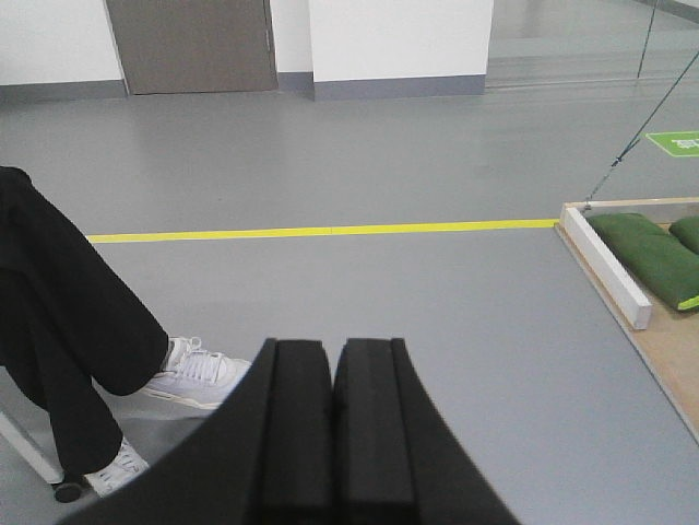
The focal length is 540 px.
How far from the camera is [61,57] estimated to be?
125.44 inches

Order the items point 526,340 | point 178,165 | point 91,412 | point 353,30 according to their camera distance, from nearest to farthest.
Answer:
point 91,412 < point 526,340 < point 178,165 < point 353,30

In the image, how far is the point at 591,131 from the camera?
97.76 inches

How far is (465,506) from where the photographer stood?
0.079m

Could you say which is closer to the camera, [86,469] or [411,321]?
[86,469]

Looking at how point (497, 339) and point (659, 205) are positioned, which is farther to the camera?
point (659, 205)

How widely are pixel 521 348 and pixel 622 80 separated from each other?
2.362 meters

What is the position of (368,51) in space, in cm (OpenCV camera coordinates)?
(17.2, -100.4, 289.8)

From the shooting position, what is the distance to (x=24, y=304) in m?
0.811

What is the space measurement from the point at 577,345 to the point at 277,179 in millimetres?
1329

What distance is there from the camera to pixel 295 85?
323.7 centimetres

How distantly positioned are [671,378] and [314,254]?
101.6cm

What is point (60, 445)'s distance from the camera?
91.1 centimetres

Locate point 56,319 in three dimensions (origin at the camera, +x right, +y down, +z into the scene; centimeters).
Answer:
(-44.1, 12.8, 85.1)

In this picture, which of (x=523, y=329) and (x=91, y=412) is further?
(x=523, y=329)

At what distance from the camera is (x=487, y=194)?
2.031 m

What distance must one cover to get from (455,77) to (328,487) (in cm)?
308.8

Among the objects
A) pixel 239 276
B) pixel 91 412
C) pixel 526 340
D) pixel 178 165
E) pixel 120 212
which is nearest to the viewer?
pixel 91 412

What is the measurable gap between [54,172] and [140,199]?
0.565 meters

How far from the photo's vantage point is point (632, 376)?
1248mm

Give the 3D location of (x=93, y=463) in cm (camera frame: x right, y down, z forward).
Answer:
(-41.8, 38.6, 93.0)

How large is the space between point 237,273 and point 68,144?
5.059ft

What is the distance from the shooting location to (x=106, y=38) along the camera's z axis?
3125mm
